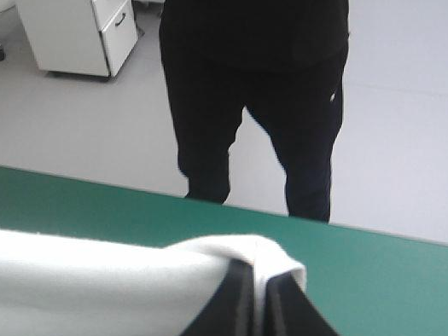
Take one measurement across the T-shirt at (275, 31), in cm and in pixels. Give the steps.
True size ≈ 36.5 cm
Edges: (164, 31), (347, 31)
Apparent size = 347 − 164 = 183 px
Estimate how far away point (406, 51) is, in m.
2.353
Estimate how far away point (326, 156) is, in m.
1.030
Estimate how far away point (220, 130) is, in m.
1.046
